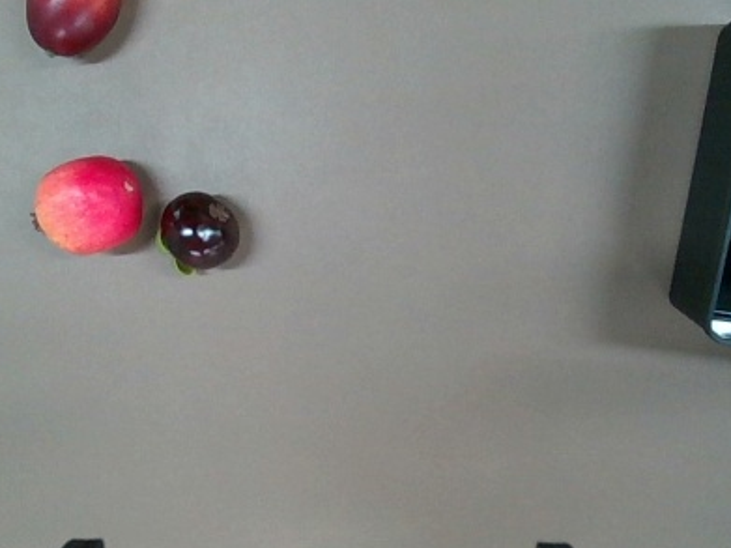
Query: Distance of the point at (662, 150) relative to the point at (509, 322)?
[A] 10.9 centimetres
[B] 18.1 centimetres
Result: [B] 18.1 centimetres
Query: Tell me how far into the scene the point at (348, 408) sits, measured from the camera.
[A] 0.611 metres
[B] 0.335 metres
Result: [A] 0.611 metres
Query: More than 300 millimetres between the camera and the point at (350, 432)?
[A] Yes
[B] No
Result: [A] Yes
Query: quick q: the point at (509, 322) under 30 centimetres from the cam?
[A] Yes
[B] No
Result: [B] No
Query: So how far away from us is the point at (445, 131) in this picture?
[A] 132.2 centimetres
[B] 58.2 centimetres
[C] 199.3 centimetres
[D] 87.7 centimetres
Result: [B] 58.2 centimetres
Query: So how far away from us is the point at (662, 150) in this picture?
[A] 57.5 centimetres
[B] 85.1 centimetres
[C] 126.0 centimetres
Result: [A] 57.5 centimetres
